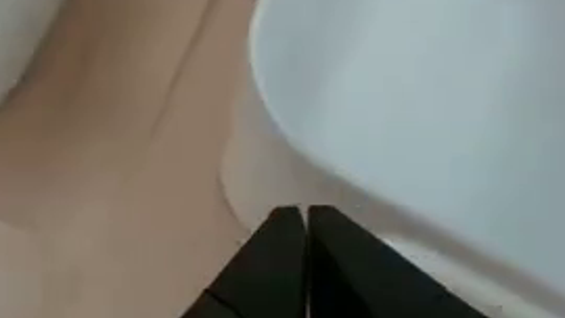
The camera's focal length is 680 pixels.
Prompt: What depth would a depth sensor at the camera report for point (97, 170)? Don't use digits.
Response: Seven inches

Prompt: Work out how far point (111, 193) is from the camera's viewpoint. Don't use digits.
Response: Seven inches

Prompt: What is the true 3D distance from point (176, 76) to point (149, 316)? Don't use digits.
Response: Three inches

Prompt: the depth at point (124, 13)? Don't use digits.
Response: Eight inches

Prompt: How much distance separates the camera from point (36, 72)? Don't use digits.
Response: Seven inches

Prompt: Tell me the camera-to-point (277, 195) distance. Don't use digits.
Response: Seven inches

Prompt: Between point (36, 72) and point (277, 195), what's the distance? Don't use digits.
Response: Three inches

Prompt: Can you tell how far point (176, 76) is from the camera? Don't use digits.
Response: Eight inches

